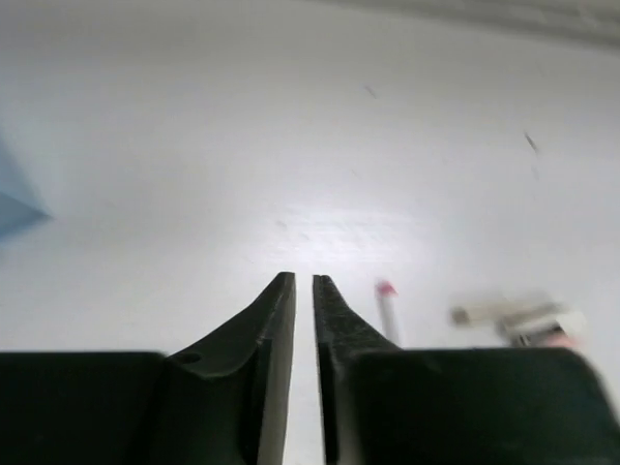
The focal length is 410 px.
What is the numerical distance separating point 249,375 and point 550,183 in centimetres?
40.2

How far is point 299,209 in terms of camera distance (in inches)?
12.93

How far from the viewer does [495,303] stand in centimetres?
32.7

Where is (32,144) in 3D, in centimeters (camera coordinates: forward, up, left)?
(30.0, 6.5, 20.4)

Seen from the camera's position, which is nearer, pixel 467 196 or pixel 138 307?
pixel 138 307

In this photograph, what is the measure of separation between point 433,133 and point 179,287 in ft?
0.84

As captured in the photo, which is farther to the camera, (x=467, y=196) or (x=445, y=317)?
(x=467, y=196)

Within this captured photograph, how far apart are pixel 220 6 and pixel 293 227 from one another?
20.4 centimetres

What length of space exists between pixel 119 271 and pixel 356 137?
0.711 ft

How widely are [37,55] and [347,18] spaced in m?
0.26

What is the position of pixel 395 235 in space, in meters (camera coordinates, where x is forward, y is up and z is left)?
(0.340, -0.002, -0.072)

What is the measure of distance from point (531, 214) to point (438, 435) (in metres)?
0.40

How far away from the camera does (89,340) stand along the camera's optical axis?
11.08 inches

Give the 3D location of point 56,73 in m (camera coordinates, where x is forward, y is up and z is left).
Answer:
(0.313, 0.122, 0.194)

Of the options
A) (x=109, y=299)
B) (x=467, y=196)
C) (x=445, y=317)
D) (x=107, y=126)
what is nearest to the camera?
(x=109, y=299)

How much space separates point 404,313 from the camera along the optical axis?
328 mm

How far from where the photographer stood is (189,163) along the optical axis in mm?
319

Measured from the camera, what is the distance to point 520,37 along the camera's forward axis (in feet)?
1.34

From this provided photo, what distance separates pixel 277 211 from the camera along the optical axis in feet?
1.06

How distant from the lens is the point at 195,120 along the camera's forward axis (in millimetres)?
326

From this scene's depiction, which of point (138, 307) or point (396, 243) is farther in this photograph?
point (396, 243)

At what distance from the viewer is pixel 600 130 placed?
40.7 centimetres

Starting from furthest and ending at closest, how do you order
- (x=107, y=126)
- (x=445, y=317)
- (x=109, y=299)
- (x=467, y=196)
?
(x=467, y=196) > (x=445, y=317) > (x=107, y=126) > (x=109, y=299)
